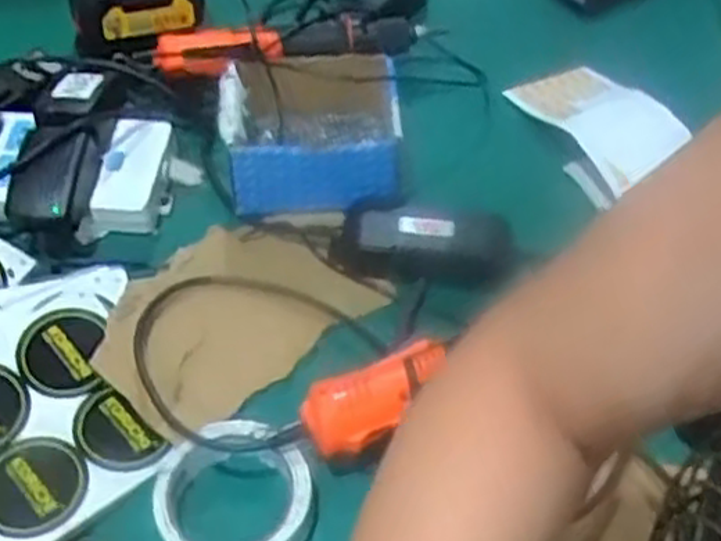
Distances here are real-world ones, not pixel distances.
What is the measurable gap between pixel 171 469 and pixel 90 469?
55mm

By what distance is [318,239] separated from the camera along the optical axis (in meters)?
0.72

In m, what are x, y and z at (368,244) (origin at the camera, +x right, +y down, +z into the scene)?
(0.006, -0.019, 0.692)

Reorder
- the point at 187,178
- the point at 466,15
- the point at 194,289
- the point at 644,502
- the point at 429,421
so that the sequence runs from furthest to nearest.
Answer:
the point at 466,15 > the point at 187,178 > the point at 194,289 > the point at 644,502 > the point at 429,421

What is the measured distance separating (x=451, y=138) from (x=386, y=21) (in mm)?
130

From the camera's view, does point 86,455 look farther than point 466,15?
No

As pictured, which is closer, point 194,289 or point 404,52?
point 194,289

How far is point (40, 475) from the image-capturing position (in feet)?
1.96

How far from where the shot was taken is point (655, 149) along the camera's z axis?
0.80 metres

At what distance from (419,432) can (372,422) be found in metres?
0.25

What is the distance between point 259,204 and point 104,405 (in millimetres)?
196

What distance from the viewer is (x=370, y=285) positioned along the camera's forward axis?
697 millimetres

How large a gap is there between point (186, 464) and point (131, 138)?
27.9 cm

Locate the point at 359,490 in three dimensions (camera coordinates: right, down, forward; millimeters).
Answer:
(0, 143, 614)

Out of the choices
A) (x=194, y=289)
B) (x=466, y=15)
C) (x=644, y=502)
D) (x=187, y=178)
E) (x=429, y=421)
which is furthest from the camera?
(x=466, y=15)

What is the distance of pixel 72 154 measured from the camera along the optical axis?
704mm

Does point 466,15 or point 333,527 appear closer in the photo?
point 333,527

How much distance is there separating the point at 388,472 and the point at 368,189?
0.39 meters

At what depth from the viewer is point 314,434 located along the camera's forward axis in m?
0.58

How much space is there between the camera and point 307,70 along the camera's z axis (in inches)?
28.50

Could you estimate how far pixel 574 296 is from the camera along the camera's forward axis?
33.3cm

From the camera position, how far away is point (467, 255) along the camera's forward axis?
0.68 m

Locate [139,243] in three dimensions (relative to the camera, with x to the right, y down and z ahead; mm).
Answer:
(-171, -21, 728)
